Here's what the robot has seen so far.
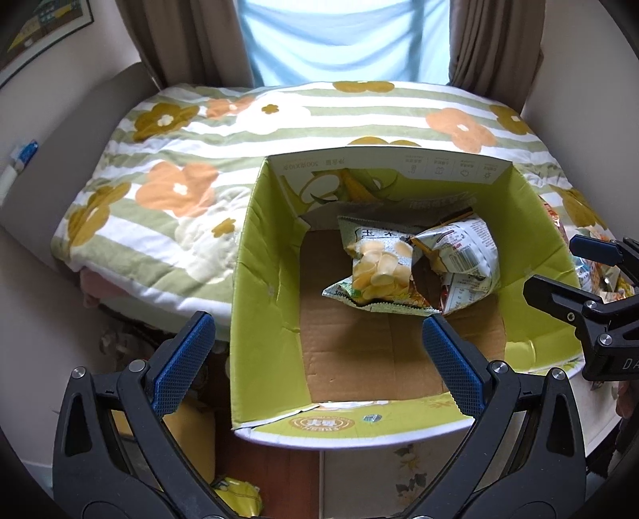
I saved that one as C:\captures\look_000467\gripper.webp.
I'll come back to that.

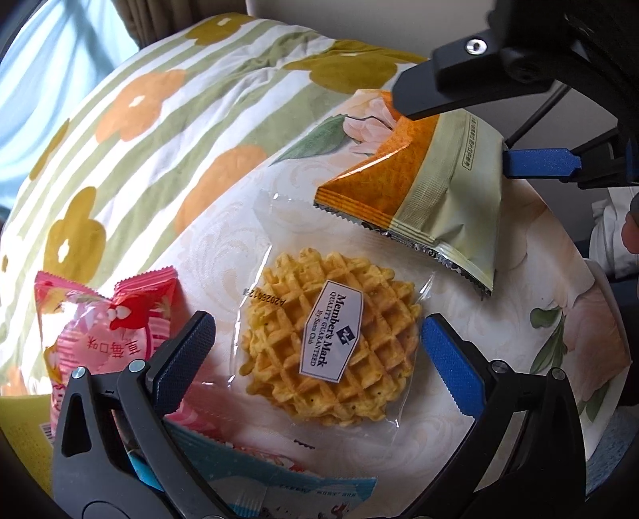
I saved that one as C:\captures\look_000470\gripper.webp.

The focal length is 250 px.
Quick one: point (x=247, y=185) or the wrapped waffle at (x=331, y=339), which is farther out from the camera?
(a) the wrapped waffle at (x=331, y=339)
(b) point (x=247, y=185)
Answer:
b
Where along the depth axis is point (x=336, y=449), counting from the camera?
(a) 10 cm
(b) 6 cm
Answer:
a
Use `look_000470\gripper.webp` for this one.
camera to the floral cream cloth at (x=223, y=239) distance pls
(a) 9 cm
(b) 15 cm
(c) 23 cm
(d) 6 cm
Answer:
b
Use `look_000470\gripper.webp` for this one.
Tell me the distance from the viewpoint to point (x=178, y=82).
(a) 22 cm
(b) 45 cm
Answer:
b
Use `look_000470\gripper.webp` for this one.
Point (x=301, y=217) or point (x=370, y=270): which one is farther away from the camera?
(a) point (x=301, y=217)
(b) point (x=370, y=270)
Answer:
a
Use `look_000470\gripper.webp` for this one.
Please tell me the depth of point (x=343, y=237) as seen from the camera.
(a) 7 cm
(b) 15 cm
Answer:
b
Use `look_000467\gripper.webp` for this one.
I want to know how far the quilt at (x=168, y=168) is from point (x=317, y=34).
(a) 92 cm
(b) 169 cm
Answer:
a
